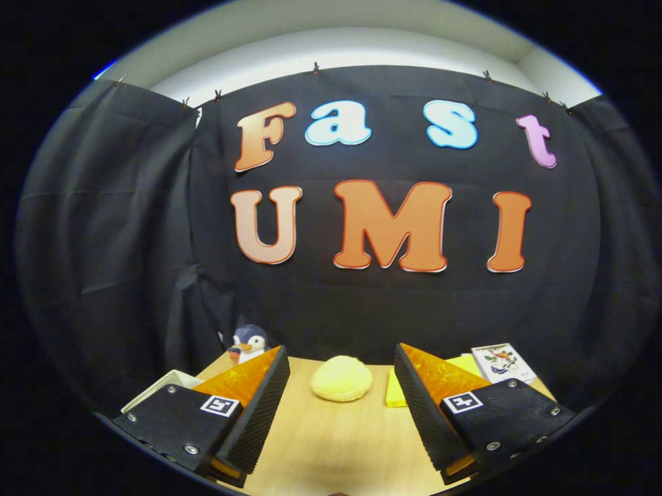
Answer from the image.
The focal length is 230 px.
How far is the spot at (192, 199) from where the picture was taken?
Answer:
About 96.5 centimeters.
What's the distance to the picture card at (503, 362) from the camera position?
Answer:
About 45.7 centimeters.
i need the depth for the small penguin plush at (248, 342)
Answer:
About 57.8 centimeters.
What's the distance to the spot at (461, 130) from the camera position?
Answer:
About 61.3 centimeters.
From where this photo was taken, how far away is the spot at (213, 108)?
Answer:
About 92.7 centimeters.
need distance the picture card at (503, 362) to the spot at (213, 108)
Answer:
About 186.0 centimeters.
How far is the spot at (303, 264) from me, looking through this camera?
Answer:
About 82.8 centimeters.
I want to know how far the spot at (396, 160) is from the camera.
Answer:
About 69.2 centimeters.
